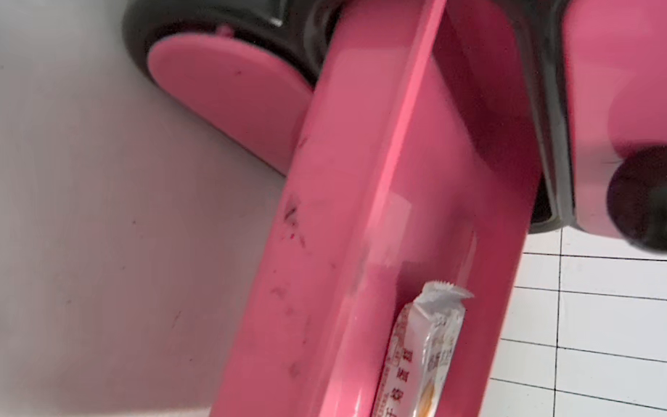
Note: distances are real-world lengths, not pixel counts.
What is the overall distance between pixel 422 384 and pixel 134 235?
0.121m

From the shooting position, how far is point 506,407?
0.766 metres

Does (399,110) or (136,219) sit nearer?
(399,110)

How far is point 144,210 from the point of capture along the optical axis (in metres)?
0.162

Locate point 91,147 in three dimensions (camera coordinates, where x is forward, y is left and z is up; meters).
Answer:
(0.143, 0.073, 0.017)

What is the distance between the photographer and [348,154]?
0.104 m

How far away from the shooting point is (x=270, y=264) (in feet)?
0.343

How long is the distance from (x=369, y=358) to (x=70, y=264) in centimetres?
11.2

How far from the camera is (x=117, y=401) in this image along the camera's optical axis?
0.505 feet

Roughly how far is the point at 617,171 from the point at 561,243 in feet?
2.314

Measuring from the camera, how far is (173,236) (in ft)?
0.571

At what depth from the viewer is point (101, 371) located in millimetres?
149

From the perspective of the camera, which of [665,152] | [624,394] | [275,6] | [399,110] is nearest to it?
[399,110]

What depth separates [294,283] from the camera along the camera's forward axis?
0.101m

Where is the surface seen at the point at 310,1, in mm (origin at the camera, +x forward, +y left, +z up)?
(114, 6, 45)

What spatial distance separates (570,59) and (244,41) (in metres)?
0.082

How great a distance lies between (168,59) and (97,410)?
10.3 centimetres

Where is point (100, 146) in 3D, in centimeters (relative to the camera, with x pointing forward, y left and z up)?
(14.5, 7.2, 1.8)

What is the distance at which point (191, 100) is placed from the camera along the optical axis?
16.0 centimetres

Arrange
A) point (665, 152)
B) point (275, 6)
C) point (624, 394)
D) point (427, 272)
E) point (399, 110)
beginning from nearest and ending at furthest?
point (399, 110)
point (275, 6)
point (665, 152)
point (427, 272)
point (624, 394)

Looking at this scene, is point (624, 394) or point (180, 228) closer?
point (180, 228)

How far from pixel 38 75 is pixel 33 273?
50 mm

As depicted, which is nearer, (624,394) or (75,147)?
(75,147)
